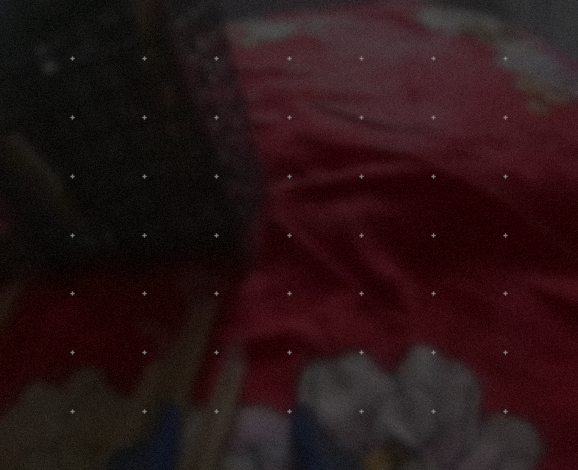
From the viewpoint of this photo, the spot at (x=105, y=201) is 0.165m away.
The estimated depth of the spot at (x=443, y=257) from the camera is 0.158m.
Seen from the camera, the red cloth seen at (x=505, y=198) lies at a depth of 0.162m.
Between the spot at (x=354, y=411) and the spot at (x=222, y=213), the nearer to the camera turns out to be the spot at (x=354, y=411).
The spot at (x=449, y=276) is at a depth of 0.153m.
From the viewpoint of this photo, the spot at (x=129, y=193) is 0.161m away.
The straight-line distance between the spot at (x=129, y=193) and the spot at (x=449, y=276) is 0.133m.
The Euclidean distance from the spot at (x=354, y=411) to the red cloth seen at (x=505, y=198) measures 0.112m.
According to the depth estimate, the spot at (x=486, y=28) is 0.405m from the camera.
